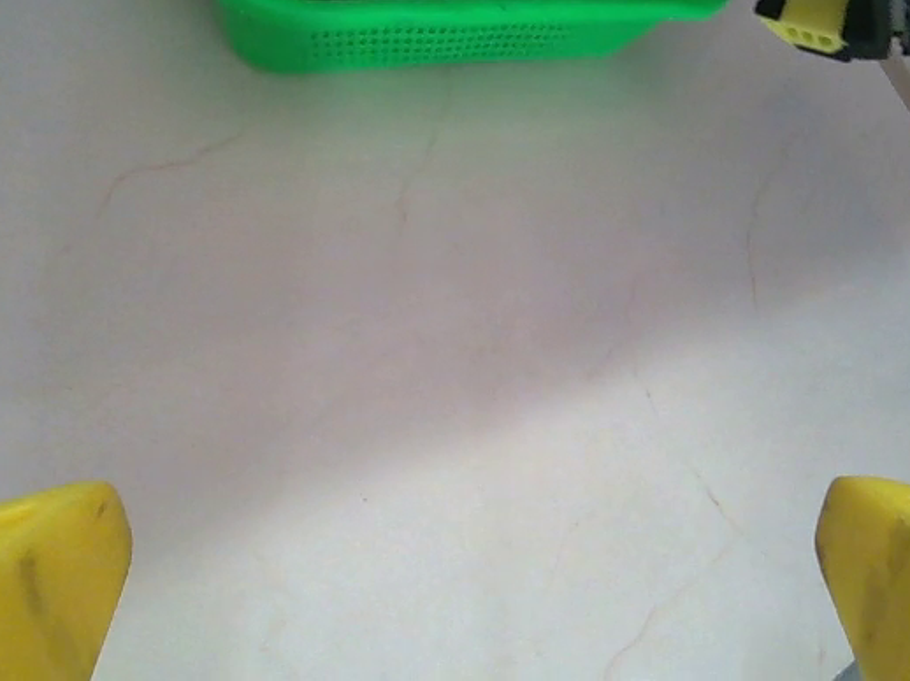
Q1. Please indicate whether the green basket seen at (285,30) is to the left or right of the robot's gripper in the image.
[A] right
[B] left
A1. [B]

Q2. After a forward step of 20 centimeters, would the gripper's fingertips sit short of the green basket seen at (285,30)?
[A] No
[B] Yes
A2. [B]

